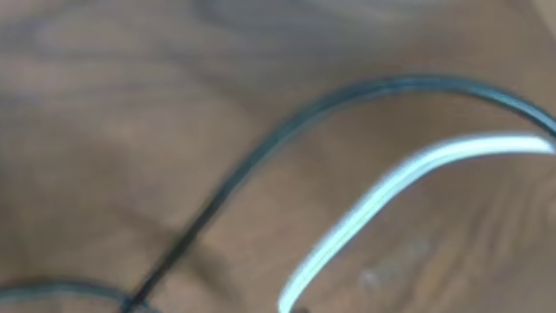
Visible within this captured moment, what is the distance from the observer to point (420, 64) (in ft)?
1.728

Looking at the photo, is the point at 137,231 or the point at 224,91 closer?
the point at 137,231

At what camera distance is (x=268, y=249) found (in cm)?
33.1

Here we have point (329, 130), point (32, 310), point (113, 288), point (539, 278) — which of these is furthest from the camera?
point (539, 278)

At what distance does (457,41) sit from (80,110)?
1.400 feet

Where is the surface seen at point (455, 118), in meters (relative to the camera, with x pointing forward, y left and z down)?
(0.521, -0.168, -0.035)

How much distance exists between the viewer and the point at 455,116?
522 millimetres

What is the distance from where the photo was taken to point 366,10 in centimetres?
51.7

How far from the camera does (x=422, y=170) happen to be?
449mm

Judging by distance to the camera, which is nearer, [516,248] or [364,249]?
[364,249]

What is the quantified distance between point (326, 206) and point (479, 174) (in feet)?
0.648

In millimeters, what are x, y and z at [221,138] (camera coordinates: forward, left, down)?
(349, 36, -11)

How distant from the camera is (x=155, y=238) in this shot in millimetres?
293

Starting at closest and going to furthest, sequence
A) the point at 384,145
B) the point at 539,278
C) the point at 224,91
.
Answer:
the point at 224,91 → the point at 384,145 → the point at 539,278

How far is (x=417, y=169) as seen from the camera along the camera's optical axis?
447mm

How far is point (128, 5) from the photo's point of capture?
14.09 inches

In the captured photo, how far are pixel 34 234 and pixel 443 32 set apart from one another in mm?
465

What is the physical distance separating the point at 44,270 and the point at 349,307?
0.185 metres

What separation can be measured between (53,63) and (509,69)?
1.673 ft

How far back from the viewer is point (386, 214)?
0.406 m

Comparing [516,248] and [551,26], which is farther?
[551,26]

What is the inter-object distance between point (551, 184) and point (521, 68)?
157mm

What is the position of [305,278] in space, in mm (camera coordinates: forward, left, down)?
(328, -17, 74)
